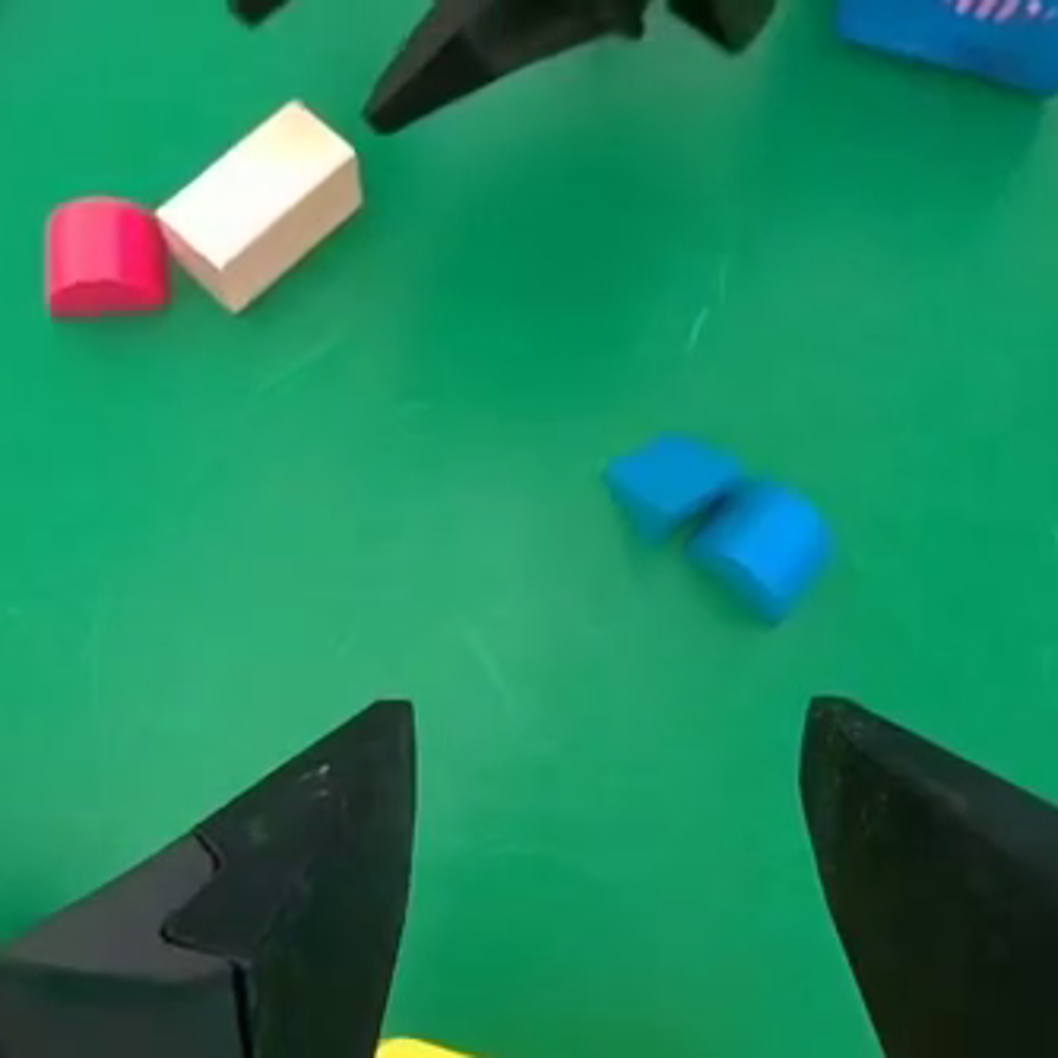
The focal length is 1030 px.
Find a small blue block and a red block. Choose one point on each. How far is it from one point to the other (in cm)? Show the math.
Small blue block: pixel (764, 540), depth ≈ 30.9 cm
Red block: pixel (109, 248), depth ≈ 32.1 cm
Difference in the image plane ≈ 22.3 cm
Depth difference = 32.1 - 30.9 = 1.2 cm
Distance = √(difference in the image plane² + depth difference²) = √(22.3² + 1.2²) = 22.3 cm
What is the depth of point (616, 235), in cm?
35.7
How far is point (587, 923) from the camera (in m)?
0.292
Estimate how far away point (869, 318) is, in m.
0.354
